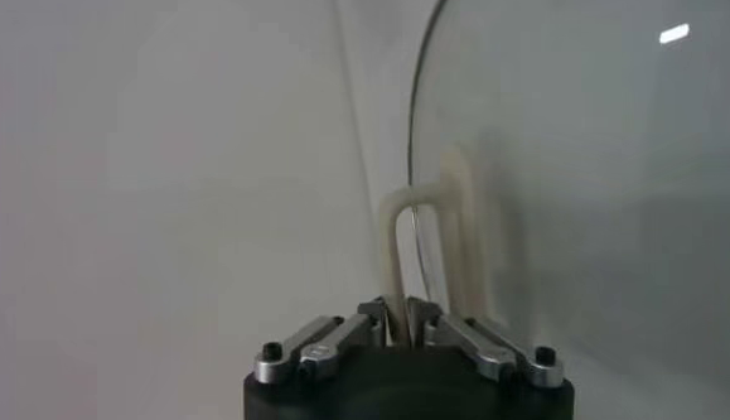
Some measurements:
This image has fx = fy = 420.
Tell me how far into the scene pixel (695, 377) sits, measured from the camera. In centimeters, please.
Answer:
It's roughly 13.1 cm from the lens.
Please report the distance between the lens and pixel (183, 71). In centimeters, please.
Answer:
It's roughly 48.0 cm from the lens.
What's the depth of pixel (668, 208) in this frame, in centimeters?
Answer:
It's 12.8 cm away.
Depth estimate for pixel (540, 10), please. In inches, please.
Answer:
That's 6.5 in.
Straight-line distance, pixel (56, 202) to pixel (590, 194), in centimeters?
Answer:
That's roughly 53.3 cm.
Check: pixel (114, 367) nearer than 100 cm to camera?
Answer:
Yes
